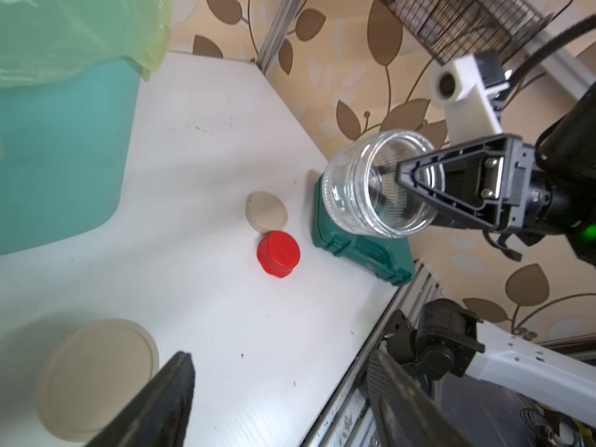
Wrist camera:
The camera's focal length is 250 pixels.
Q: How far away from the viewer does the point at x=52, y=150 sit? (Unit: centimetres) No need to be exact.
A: Approx. 17 centimetres
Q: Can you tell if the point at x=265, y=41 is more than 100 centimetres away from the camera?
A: No
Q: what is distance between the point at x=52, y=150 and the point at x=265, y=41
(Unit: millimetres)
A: Approx. 731 millimetres
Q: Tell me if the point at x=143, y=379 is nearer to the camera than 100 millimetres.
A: No
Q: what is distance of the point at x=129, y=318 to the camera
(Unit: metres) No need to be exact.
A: Approx. 0.27 metres
